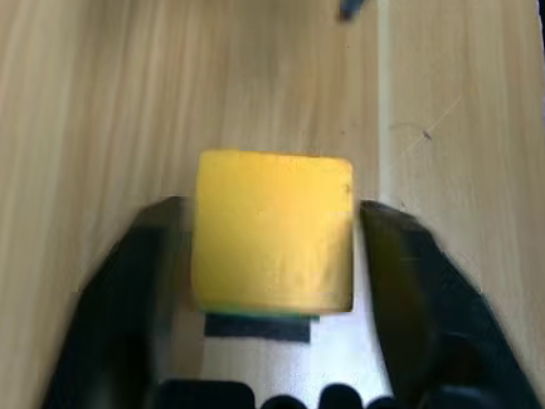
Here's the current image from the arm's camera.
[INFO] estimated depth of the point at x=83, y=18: 10.7 in.
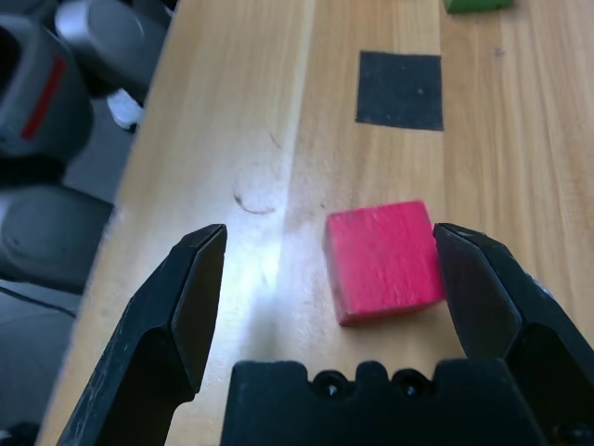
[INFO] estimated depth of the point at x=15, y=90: 11.9 in.
